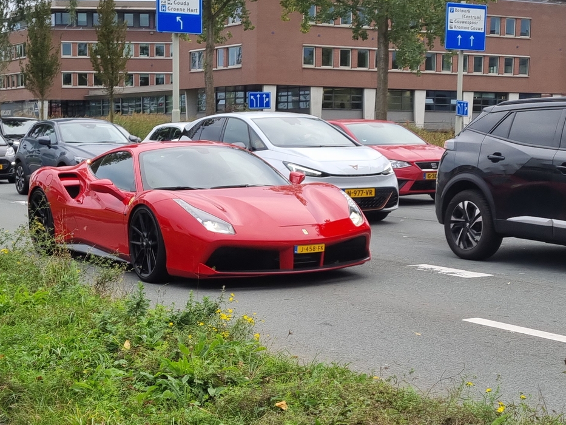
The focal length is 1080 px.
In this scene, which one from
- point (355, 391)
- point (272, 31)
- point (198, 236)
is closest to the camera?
point (355, 391)

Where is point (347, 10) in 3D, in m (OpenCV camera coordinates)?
(2.59, -8.22, 45.08)

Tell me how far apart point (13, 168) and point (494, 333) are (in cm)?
1981

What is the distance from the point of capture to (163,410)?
16.5ft

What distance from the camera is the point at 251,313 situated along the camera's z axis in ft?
27.9

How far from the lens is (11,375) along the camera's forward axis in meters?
5.77

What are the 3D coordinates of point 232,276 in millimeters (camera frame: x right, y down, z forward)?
(-459, 580, 9715)

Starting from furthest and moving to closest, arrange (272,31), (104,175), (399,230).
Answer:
(272,31)
(399,230)
(104,175)

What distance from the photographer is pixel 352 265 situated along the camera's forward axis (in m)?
10.3

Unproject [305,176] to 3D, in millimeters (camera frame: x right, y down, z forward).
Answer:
(302, -494, 15101)

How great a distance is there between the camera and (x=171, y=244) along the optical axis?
32.1ft

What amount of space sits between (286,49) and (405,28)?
121 feet

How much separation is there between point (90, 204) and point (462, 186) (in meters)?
4.06

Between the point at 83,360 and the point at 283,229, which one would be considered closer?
the point at 83,360

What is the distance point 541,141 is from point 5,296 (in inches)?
230

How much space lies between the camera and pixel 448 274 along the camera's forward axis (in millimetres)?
10761

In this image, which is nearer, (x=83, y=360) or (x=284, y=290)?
(x=83, y=360)

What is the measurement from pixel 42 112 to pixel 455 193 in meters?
40.8

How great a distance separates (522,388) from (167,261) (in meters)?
4.56

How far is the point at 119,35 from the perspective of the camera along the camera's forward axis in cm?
5418

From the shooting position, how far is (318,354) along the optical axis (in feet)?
22.5

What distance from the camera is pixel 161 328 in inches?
258

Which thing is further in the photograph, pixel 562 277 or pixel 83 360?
pixel 562 277
